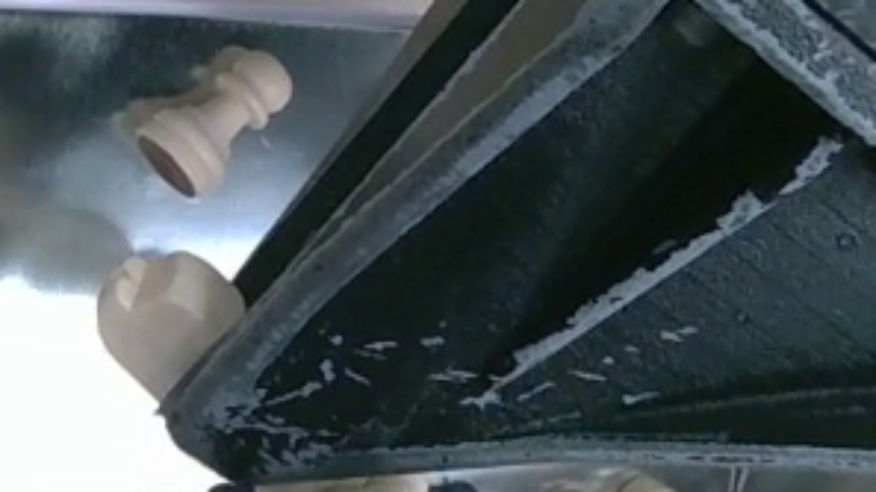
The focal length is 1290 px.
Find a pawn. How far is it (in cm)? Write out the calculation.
Position in the image: (190, 134)
Endpoints: (160, 173), (275, 59)
Apparent size = √((275 − 160)² + (173 − 59)²) = 162 px
Real size ≈ 2.9 cm
Depth = focal length × real size ÷ apparent size = 1290 × 2.9 ÷ 162 = 23.1 cm
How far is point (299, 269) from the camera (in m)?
0.13
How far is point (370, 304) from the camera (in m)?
0.13
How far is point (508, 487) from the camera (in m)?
0.27
